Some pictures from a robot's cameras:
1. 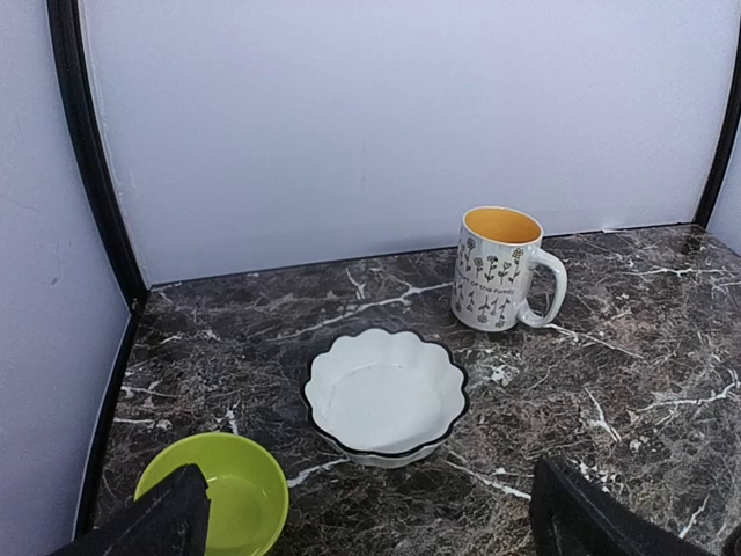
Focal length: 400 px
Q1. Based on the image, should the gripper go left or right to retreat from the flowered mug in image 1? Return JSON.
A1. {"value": "left"}

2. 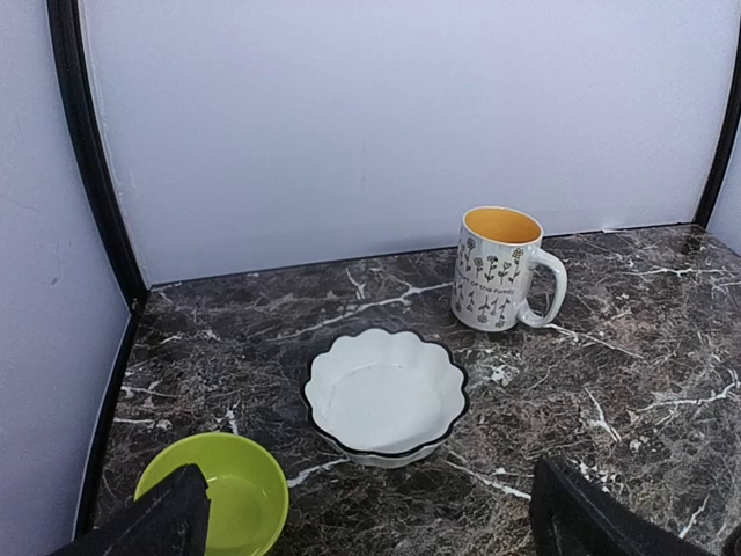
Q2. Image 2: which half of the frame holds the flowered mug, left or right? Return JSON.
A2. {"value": "right"}

